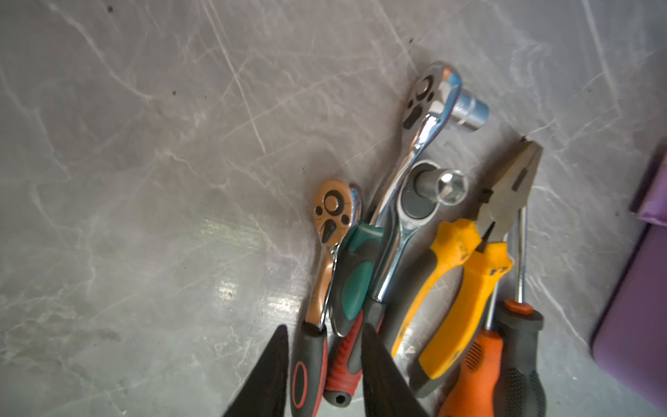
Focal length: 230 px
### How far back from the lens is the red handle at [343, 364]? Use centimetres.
14.2

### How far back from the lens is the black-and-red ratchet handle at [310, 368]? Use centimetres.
13.6

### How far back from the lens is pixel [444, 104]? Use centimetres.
12.2

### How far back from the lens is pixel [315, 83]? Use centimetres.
13.7

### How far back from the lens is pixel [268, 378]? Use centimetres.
6.7

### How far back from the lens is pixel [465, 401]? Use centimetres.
15.3

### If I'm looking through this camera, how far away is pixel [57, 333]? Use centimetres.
13.8

